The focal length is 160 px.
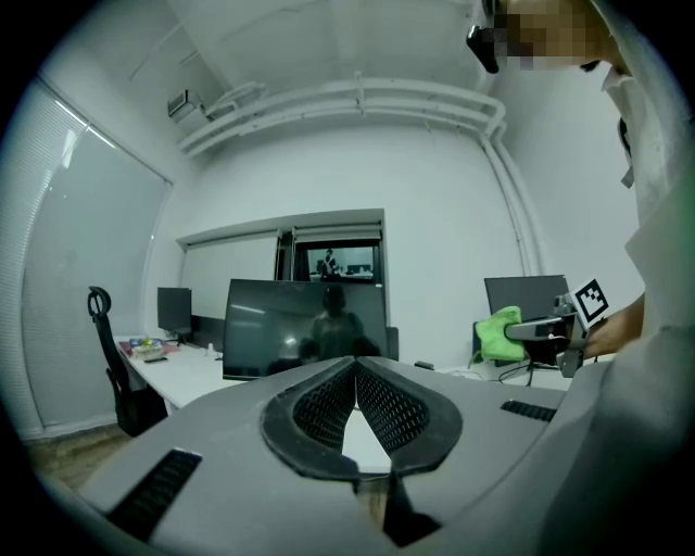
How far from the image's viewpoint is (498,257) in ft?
3.11

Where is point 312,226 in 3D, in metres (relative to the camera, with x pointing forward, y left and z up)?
(1.280, 0.319, 0.413)

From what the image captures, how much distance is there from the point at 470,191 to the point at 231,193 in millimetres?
2108

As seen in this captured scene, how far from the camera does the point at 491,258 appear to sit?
95.1 cm

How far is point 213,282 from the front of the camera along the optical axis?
126.1 centimetres

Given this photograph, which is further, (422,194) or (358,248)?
(358,248)

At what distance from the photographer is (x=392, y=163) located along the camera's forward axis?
1152 millimetres

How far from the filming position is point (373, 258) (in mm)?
1330

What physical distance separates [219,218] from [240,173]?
1.787ft

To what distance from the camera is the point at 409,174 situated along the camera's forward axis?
44.00 inches

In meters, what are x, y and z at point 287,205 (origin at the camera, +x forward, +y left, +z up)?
(1.149, 0.491, 0.547)

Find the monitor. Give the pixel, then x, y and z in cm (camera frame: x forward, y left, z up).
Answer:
[304,327], at (56.8, 17.0, -18.2)

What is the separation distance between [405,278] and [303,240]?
0.85 metres

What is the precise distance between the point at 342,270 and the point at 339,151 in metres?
1.06

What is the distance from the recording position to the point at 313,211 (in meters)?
1.11

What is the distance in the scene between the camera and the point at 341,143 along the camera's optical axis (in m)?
1.25

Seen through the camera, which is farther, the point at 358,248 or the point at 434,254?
the point at 358,248
